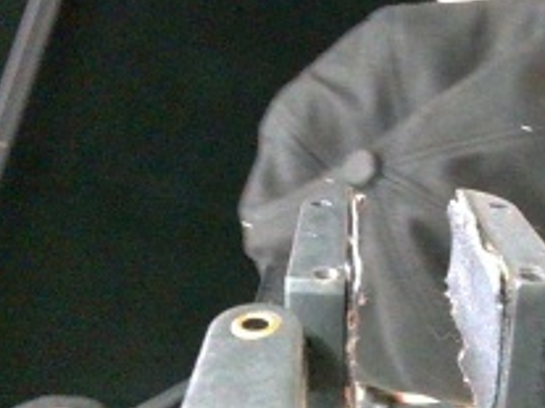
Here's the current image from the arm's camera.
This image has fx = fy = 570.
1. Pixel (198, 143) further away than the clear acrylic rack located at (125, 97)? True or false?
Not in view
2. How far would I have to move to get from pixel (6, 243) to pixel (111, 382) in a straight line (metres)? Round it. Digits only.
0.4
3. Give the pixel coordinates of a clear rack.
No clear rack in view
4. Locate the cap with one point.
(533, 106)
5. In the actual world, pixel (72, 204) is how far from pixel (182, 206) (metres)? Round it. Digits only.
0.2
